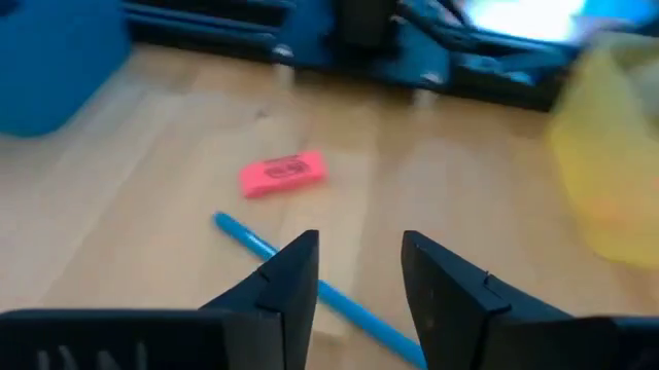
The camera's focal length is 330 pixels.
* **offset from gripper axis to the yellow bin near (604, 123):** right by 5.4 inches; up by 1.1 inches
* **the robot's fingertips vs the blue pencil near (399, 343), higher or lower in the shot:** higher
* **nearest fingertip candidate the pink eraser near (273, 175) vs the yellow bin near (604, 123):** the pink eraser
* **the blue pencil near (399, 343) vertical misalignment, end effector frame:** down by 2.5 inches
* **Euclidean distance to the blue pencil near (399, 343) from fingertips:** 2.7 inches
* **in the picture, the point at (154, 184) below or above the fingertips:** above
